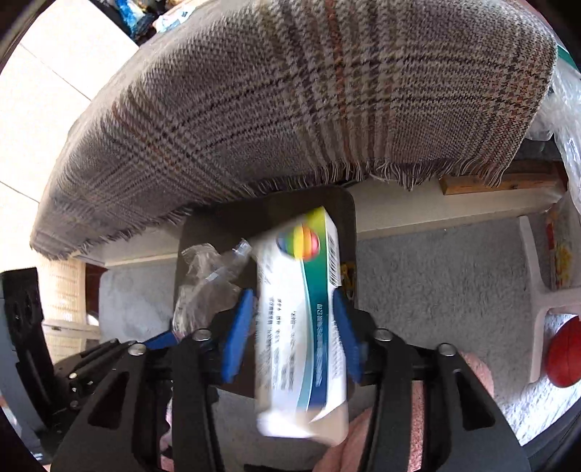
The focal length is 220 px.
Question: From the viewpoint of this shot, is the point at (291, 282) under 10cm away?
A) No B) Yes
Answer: A) No

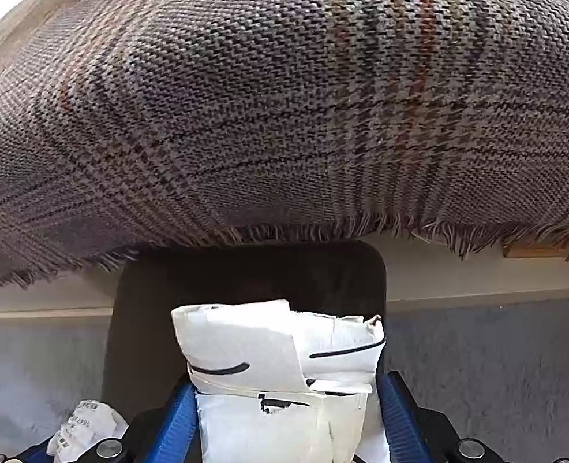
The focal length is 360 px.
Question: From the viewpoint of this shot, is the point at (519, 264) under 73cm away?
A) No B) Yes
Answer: B) Yes

